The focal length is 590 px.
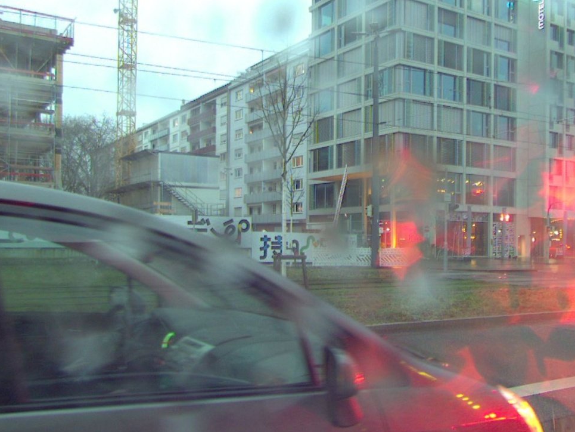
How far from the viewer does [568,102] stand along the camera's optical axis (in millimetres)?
68522

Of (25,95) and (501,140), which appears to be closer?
(25,95)

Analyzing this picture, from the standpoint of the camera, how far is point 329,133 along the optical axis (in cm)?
6488

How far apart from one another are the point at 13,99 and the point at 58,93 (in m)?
6.13

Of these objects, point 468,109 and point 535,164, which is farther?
point 535,164

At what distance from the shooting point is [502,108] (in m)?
65.0

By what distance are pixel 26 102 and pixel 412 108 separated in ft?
116

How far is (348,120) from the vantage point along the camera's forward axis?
62228mm

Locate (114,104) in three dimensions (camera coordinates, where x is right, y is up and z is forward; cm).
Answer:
(-1972, 1215, 6546)

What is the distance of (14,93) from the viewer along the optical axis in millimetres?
41599

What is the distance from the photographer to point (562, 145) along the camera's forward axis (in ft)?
222

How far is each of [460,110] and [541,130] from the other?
35.4 feet

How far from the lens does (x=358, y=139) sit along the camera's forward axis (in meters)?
60.4

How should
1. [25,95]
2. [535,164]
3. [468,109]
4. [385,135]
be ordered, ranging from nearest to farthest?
1. [25,95]
2. [385,135]
3. [468,109]
4. [535,164]

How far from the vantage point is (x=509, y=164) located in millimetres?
65689

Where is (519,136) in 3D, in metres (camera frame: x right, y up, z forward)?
(25.08, 8.31, 66.63)

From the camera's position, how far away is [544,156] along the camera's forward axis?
65.7m

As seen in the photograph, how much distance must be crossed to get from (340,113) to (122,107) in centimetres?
2418

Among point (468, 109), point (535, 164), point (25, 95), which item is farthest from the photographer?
point (535, 164)

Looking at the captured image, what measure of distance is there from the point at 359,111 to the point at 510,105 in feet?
58.6

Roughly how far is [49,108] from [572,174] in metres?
56.0

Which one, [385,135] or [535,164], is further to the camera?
[535,164]

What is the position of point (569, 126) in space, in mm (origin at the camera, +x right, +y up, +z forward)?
(31202, 9554, 68570)
